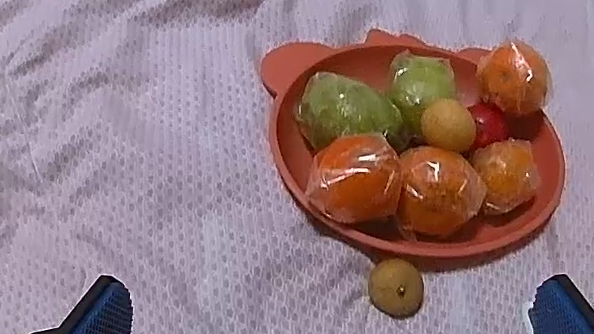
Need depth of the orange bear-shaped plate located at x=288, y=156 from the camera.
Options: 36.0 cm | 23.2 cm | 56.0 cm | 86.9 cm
23.2 cm

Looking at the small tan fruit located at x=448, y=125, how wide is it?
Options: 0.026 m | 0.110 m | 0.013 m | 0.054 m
0.026 m

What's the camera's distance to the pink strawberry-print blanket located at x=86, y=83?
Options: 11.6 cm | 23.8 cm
23.8 cm

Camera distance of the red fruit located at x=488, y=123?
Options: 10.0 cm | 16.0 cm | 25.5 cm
25.5 cm

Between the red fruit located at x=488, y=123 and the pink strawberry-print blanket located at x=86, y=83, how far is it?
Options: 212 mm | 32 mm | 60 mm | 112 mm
212 mm

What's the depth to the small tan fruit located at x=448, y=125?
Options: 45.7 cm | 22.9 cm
22.9 cm

